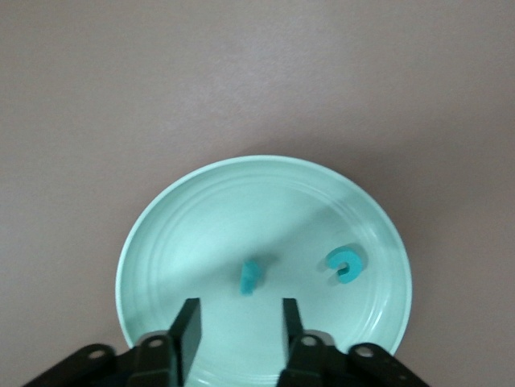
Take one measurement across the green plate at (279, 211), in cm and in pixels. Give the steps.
Physical span ≈ 19.1 cm
Opposite edges: (117, 307), (397, 232)
Apparent span = sqrt((397 - 117)^2 + (307 - 232)^2) = 290 px
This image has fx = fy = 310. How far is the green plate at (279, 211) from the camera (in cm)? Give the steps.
Depth = focal length * physical span / apparent span = 310 * 19.1 / 290 = 20.4 cm
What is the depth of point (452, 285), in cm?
23.3
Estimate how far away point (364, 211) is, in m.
0.205
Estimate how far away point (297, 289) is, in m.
0.227
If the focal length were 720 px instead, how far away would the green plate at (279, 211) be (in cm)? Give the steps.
Depth = focal length * physical span / apparent span = 720 * 19.1 / 290 = 47.4 cm
